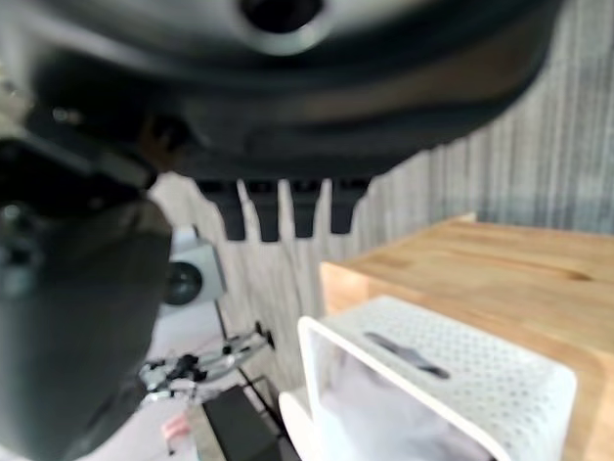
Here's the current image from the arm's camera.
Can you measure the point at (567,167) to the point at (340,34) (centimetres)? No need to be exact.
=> 67 cm
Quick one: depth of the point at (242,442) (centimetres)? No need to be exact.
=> 185 cm
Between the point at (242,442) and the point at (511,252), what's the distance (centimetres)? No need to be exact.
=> 207 cm
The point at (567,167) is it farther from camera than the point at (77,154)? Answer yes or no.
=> yes
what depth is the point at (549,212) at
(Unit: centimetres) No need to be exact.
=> 57 cm
